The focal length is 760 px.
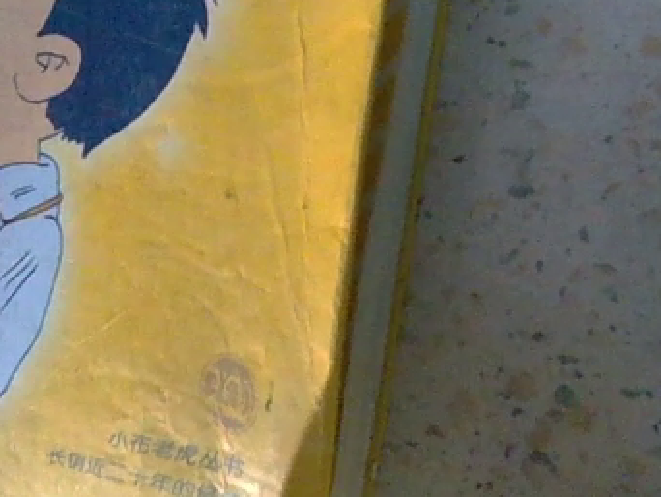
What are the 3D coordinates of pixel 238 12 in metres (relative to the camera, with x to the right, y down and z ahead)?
(-0.011, -0.028, 0.092)

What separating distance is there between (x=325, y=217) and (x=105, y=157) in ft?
0.112

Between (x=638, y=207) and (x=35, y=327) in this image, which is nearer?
(x=638, y=207)

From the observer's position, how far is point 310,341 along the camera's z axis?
92 mm

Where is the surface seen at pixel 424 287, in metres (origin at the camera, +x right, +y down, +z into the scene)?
(0.013, 0.005, 0.103)

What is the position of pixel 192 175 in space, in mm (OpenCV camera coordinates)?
(-17, -9, 97)

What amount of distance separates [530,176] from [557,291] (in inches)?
0.59

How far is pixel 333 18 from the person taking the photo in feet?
0.284

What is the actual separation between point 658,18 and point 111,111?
7.0 cm

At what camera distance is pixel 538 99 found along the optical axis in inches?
3.71

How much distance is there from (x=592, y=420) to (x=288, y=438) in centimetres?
3.9

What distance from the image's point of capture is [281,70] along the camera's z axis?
9.0 cm

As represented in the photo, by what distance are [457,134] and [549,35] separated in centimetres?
1.7

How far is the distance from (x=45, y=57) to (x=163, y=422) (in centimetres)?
5.3

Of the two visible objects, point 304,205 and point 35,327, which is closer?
point 304,205

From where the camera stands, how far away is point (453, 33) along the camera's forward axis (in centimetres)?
9.8

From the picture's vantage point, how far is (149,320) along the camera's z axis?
102 millimetres

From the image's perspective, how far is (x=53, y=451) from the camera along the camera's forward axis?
0.113 m

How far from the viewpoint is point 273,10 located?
0.090 meters

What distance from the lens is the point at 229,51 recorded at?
0.093 meters
